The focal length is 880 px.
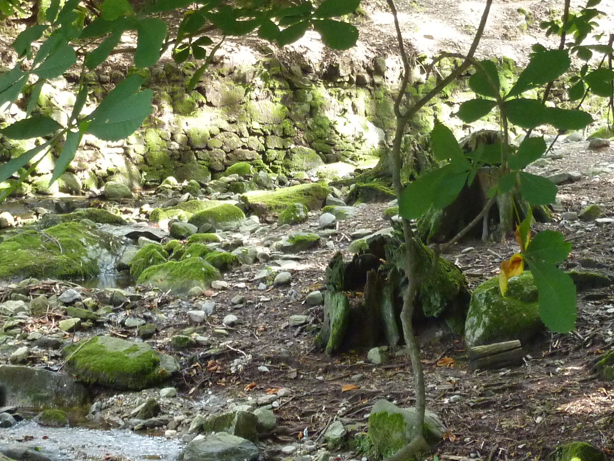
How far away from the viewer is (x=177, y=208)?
1001cm

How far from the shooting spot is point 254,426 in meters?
4.62

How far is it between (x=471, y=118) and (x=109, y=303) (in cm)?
617

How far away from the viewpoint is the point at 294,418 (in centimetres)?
477

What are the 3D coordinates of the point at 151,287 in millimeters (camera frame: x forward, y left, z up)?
(7484, 1327, -485)

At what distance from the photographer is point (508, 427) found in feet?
13.1

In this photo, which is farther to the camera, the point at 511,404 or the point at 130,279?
the point at 130,279

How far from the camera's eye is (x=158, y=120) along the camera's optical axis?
11.4 meters

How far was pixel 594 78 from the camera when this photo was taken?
1568mm

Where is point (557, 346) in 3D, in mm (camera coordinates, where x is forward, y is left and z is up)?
(4673, -1291, -596)

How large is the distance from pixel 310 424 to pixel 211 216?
509 cm

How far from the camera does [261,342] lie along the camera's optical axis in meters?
5.93

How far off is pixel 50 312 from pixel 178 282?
1.11m

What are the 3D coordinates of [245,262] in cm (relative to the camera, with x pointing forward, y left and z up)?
(792, 56, -28)

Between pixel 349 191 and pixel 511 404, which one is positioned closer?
pixel 511 404

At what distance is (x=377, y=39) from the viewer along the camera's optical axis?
13.4m

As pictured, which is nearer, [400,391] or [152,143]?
[400,391]

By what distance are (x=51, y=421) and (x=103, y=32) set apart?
4.30m

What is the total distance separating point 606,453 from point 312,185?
727cm

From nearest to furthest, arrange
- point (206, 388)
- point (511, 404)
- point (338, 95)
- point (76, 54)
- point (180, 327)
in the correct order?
point (76, 54) → point (511, 404) → point (206, 388) → point (180, 327) → point (338, 95)

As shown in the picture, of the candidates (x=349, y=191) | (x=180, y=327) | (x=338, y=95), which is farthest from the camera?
(x=338, y=95)

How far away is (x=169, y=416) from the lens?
5028mm

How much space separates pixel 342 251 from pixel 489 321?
243 cm
